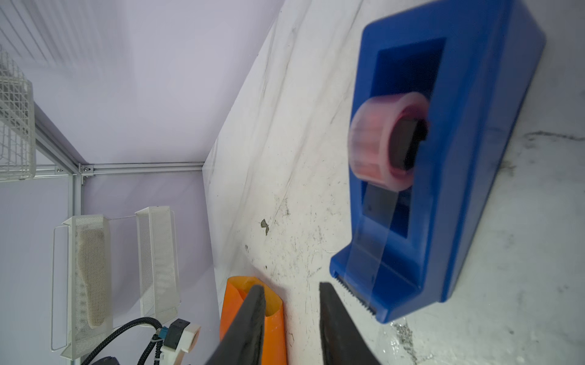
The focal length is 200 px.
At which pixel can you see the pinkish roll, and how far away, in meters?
(383, 138), 0.090 metres
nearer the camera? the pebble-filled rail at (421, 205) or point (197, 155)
I can't find the pebble-filled rail in this picture.
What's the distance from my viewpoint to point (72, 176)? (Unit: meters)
0.665 metres.
